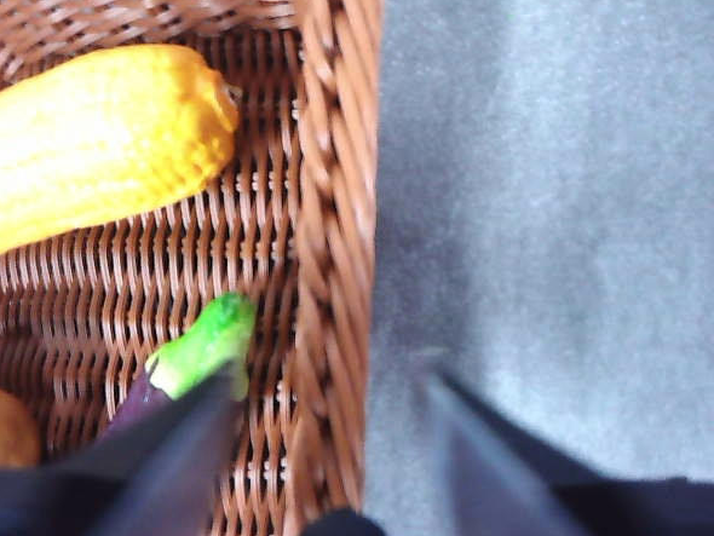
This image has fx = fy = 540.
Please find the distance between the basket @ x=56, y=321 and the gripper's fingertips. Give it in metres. approx 0.109 meters
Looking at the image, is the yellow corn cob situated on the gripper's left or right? Going by the photo, left.
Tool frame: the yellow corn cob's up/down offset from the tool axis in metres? Looks like 0.054 meters up.
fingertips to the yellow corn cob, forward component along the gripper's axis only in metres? 0.020 meters or so.
